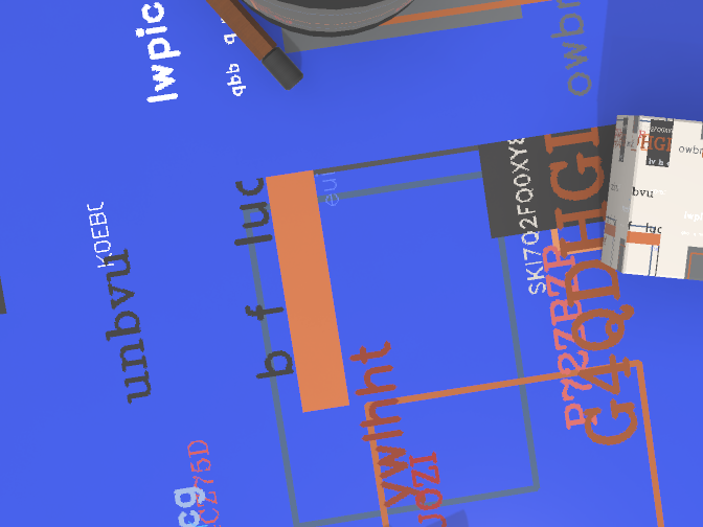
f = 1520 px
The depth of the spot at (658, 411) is 0.574 m.
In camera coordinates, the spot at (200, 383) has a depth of 0.569 m.
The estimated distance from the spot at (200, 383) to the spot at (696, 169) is 0.197 m.
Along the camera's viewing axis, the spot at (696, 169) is 0.522 m out.
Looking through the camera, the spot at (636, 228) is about 0.523 m away.
